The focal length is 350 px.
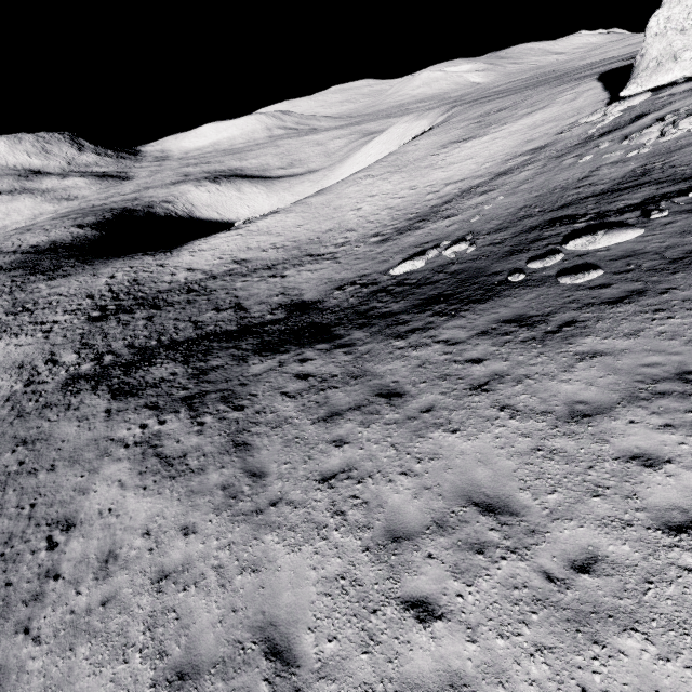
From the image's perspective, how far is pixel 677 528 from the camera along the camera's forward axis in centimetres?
465

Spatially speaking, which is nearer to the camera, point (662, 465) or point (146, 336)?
point (662, 465)

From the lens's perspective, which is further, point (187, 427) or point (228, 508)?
point (187, 427)

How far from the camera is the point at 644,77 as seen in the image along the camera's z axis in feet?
78.7

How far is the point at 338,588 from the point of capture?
5891 millimetres

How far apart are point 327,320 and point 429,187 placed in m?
24.5

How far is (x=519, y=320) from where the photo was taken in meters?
9.78

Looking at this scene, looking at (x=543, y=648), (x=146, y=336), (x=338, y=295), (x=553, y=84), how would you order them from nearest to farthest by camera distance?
(x=543, y=648), (x=338, y=295), (x=146, y=336), (x=553, y=84)

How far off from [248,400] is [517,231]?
14419mm

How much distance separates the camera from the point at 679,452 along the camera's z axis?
17.5ft

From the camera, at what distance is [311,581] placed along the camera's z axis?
20.3ft

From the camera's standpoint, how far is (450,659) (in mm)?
4586

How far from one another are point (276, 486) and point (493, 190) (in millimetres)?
25485

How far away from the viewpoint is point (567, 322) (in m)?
8.80

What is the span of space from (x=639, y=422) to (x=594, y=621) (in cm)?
333

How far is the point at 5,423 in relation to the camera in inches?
714

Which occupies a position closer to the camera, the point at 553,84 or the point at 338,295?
the point at 338,295

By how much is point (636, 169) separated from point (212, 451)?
72.0ft

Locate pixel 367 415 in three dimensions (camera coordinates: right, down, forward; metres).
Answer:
(0.56, 1.85, 9.18)

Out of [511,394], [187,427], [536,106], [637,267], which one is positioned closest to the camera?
[511,394]

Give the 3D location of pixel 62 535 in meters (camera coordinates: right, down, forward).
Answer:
(-8.28, 5.54, 10.09)

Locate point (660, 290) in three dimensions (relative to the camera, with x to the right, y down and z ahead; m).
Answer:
(7.57, -1.34, 8.34)

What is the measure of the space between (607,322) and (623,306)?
28.3 inches
